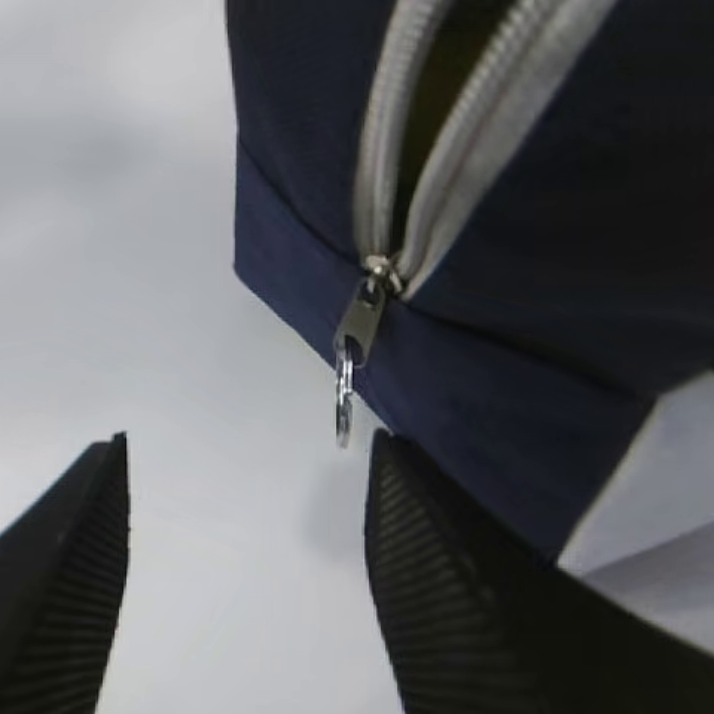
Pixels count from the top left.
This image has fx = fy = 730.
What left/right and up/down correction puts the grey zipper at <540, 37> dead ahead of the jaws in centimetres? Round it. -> right: 3, up: 7
